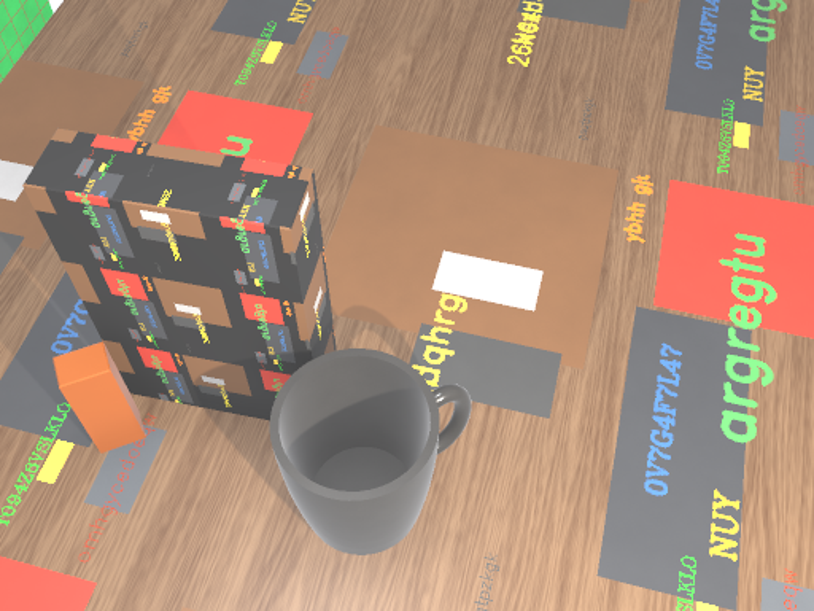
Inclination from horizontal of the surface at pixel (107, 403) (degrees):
90
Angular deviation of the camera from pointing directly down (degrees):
35
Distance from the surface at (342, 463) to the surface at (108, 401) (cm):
14.2
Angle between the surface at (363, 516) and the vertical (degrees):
2
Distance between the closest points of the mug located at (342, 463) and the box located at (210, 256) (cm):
0.8
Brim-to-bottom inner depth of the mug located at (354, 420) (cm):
9.4
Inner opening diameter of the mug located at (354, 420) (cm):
7.7
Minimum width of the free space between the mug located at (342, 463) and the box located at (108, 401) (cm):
9.9
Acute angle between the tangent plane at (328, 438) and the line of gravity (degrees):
7
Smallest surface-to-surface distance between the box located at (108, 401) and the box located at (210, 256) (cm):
1.0
